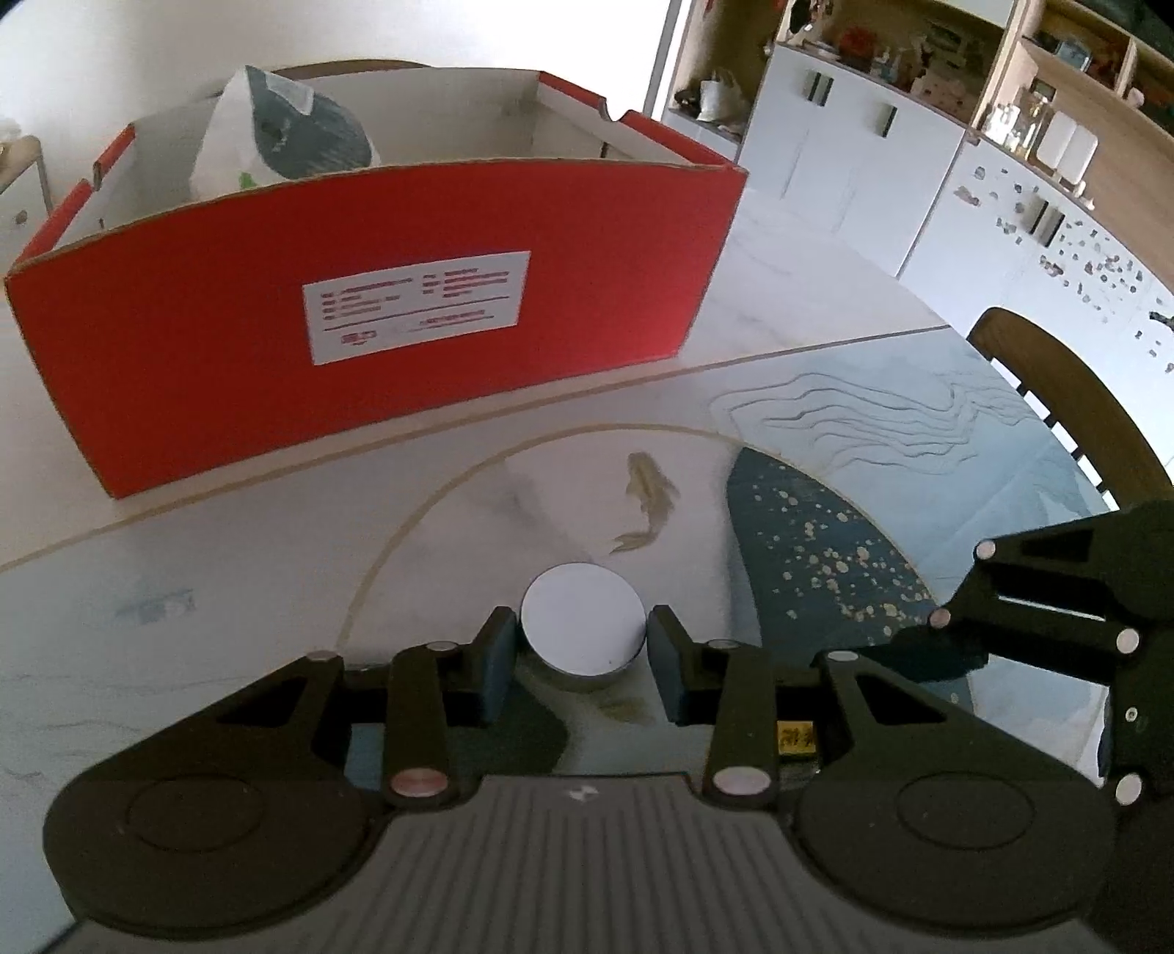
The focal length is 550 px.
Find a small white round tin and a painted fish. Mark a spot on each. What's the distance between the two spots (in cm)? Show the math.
Small white round tin: at (584, 623), depth: about 15.9 cm
Painted fish: at (652, 495), depth: about 22.1 cm
Difference in the image plane: about 4.6 cm
Depth difference = 22.1 - 15.9 = 6.2 cm
Straight-line distance = sqrt(difference in the image plane^2 + depth difference^2) = sqrt(4.6^2 + 6.2^2) = 7.7 cm
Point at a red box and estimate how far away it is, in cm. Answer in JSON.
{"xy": [367, 308], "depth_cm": 17.0}
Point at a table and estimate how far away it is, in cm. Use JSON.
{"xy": [184, 514], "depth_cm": 17.2}
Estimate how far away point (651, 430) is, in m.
0.245
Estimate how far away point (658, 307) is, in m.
0.242
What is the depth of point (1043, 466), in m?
0.316
